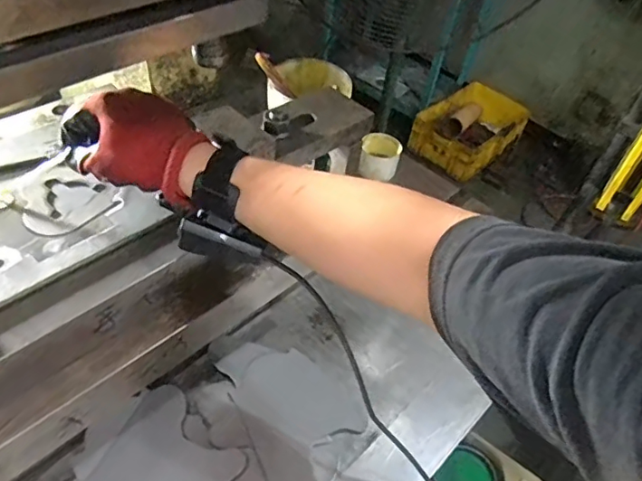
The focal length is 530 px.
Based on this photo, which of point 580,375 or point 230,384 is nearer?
point 580,375

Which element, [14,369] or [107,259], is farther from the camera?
[107,259]

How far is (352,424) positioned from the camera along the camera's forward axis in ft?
1.870

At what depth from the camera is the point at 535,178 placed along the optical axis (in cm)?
251.1

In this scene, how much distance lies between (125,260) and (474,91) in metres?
2.585

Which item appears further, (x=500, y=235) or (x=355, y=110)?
(x=355, y=110)

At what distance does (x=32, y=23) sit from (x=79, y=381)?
0.899 ft

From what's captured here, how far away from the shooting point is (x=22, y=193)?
0.492m

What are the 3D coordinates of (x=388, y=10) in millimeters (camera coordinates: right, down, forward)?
(291, -989, 2277)

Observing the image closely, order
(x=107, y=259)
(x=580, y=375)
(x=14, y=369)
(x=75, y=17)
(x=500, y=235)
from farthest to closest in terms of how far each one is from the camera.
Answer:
(x=107, y=259), (x=14, y=369), (x=500, y=235), (x=75, y=17), (x=580, y=375)

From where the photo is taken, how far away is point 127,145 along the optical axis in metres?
0.395

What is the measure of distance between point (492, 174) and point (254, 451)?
2.270 metres

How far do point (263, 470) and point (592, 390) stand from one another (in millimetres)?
357

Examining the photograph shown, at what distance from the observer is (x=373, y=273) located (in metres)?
0.362

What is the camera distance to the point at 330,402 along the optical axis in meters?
0.583

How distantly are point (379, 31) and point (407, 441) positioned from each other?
225.0 cm

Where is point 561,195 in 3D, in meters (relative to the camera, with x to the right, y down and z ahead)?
(1.087, -0.202, 2.394)

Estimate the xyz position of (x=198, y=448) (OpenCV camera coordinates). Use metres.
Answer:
(-0.118, 0.201, 0.511)

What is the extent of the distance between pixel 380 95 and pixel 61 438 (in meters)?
2.239

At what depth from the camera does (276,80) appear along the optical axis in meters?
0.857

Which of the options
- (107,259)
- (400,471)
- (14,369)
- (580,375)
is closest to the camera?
(580,375)

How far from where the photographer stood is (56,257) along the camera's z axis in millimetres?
442

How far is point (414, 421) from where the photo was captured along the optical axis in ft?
1.895
